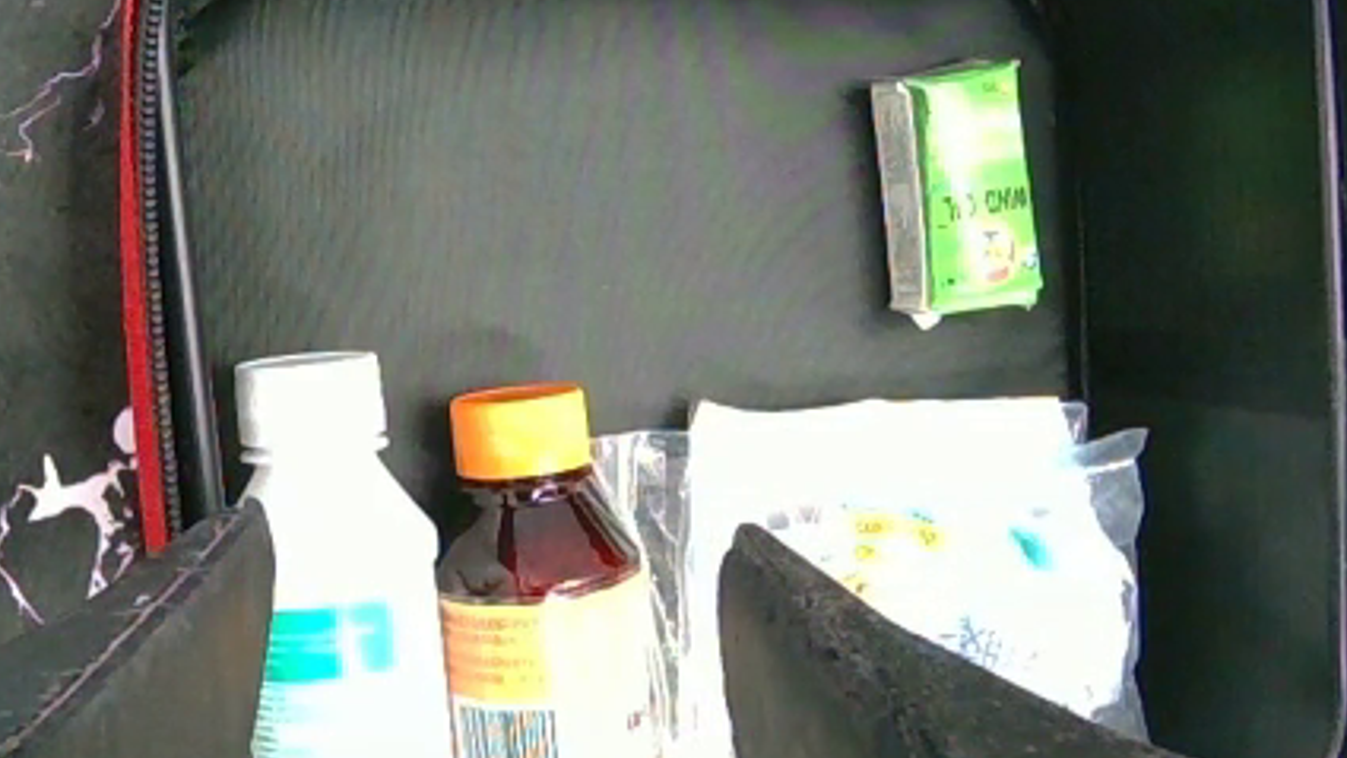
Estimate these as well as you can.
the green packet located at x=952, y=144 len (cm)	6
real distance the green packet located at x=952, y=144 to the orange cap located at x=515, y=429 (cm)	13
the orange cap located at x=515, y=429 distance from lens (cm)	25
width of the green packet located at x=952, y=144 in scene (cm)	3
